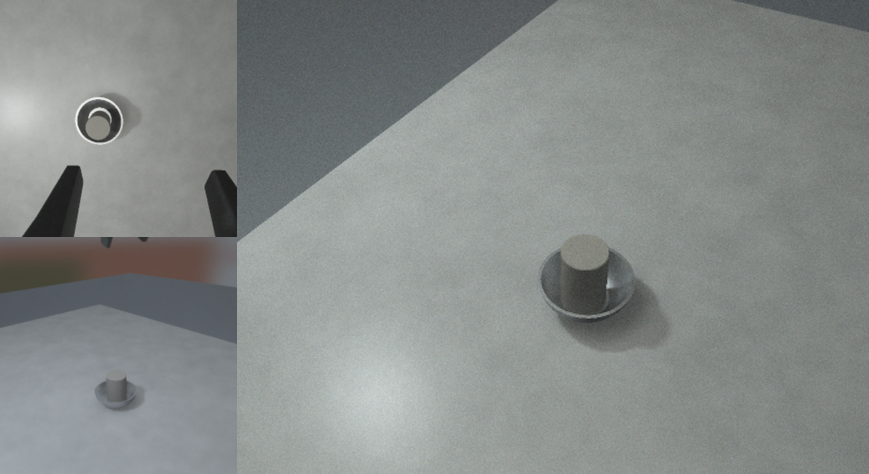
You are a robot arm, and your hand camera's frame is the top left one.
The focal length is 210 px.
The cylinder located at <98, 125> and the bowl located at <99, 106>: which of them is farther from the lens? The bowl
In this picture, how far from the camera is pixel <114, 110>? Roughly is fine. 39cm
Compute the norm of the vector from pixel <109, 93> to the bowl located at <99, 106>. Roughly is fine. 3cm
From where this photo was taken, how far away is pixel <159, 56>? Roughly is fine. 39cm
